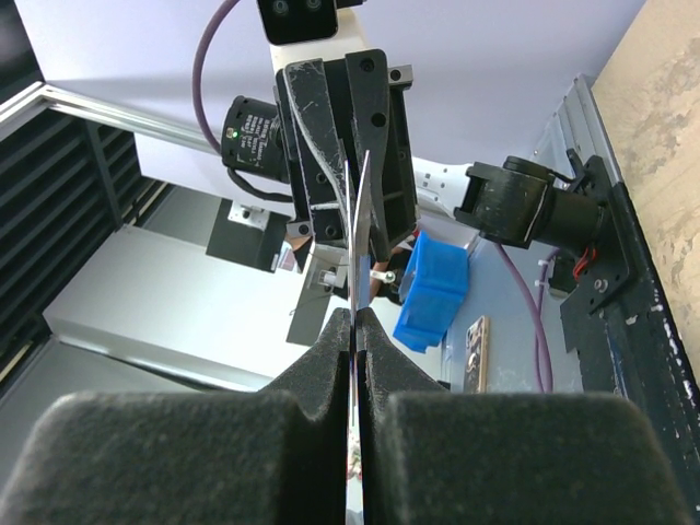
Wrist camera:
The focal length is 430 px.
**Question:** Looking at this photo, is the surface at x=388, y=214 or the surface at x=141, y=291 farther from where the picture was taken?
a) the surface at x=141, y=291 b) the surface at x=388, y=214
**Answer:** a

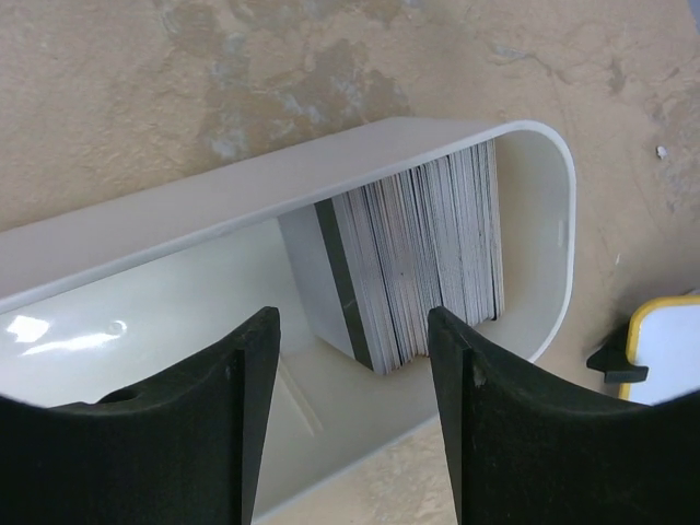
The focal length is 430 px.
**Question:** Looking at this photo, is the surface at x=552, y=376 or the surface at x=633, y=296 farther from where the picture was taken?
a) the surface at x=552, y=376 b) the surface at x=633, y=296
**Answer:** b

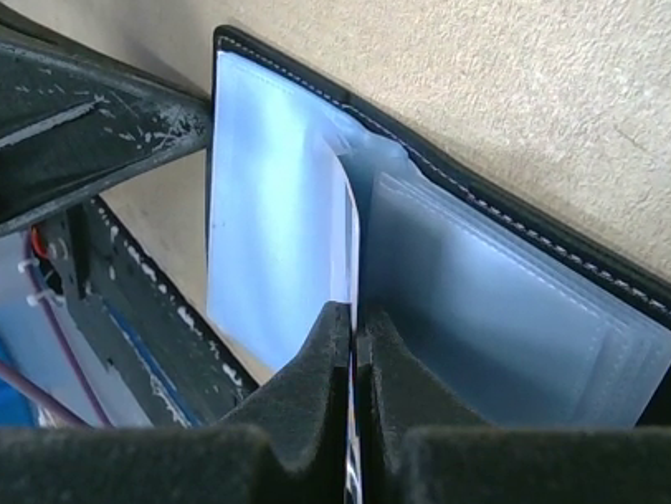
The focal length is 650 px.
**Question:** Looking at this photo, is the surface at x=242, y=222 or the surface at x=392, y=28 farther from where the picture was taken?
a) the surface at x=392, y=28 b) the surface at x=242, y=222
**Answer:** b

